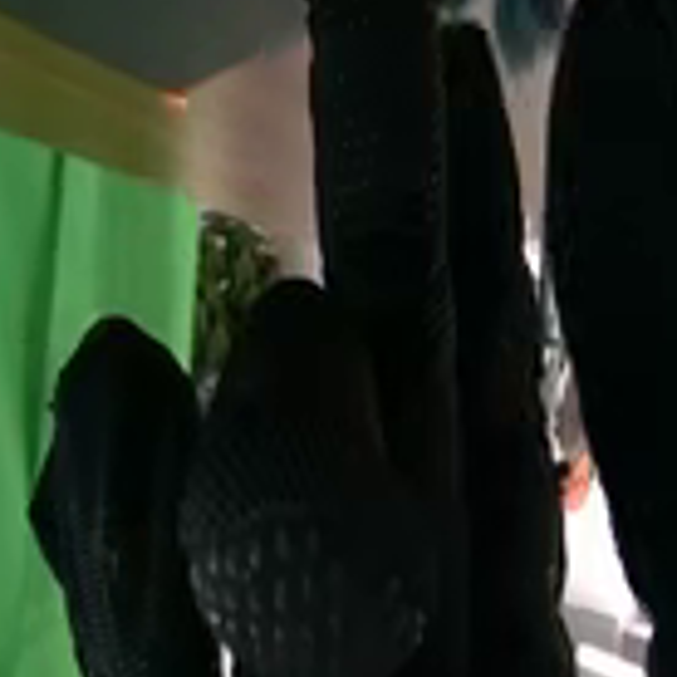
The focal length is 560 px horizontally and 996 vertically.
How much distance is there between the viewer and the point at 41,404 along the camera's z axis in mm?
1079

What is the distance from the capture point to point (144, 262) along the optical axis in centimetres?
116.9

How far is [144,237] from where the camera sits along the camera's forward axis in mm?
1170

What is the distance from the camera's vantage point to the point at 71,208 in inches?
44.08

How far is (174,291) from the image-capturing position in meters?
1.186
